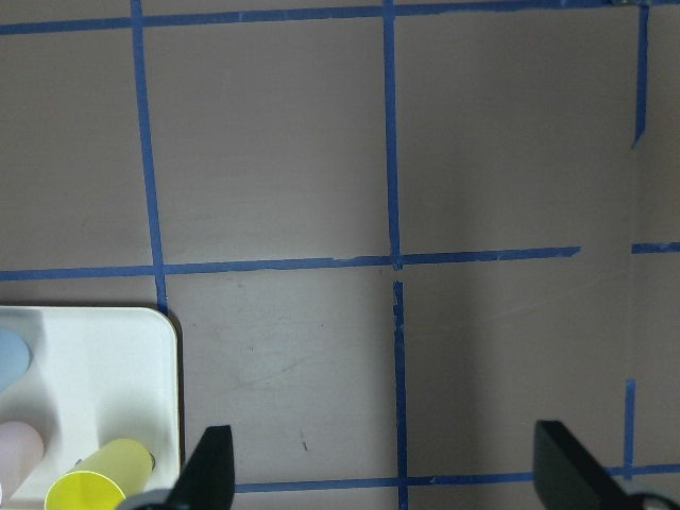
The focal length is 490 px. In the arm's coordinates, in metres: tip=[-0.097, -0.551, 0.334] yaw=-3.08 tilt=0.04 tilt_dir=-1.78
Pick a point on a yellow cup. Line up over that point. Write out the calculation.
Yellow cup: at (114, 473)
Going straight down, the gripper lands at: (354, 287)
Error right in the image ≈ -0.224 m
Error up in the image ≈ -0.159 m
Image right, in the arm's axes = (cos(yaw), sin(yaw)) = (cos(-3.08), sin(-3.08)) = (-0.998, -0.062)
Image up, in the arm's axes = (-sin(yaw), cos(yaw)) = (0.062, -0.998)
Move = error right × image right + error up × image up = -0.224 × (-0.998, -0.062) + (-0.159) × (0.062, -0.998) = (0.214, 0.173) m
Target = tip + move = (-0.097, -0.551) + (0.214, 0.173) = (0.117, -0.378) m
Distance to move = √(0.214² + 0.173²) = 0.275 m
Lined up before moving (within 0.02 m)? 0.275 ≥ 0.02, so no
